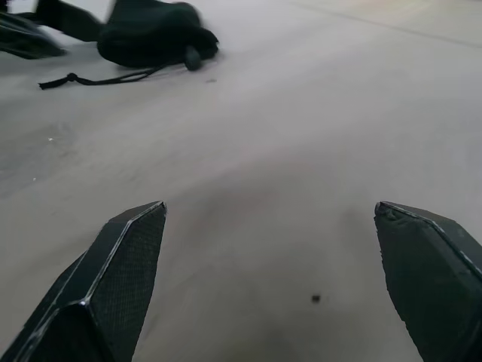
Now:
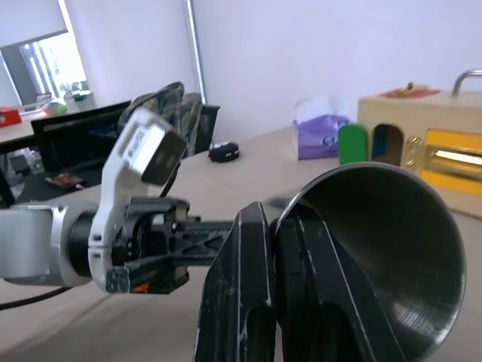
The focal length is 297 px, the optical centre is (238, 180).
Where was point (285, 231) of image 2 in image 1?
on the gripper
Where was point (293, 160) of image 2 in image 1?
out of view
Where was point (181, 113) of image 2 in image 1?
out of view
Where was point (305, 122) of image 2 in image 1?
out of view
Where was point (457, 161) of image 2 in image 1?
out of view
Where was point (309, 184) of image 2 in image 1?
moved
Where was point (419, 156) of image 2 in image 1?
out of view
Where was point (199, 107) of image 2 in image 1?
out of view
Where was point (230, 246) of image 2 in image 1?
on the gripper
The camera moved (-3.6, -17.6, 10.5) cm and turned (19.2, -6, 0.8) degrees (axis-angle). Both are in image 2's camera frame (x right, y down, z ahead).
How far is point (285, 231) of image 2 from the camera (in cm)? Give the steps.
Match in image 1: it moves with the camera, so can't triangulate
Depth by eye ≈ 7.4 cm
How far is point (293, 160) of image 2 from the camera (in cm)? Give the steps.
Match in image 1: out of view, so can't triangulate
Depth by eye ≈ 60.2 cm
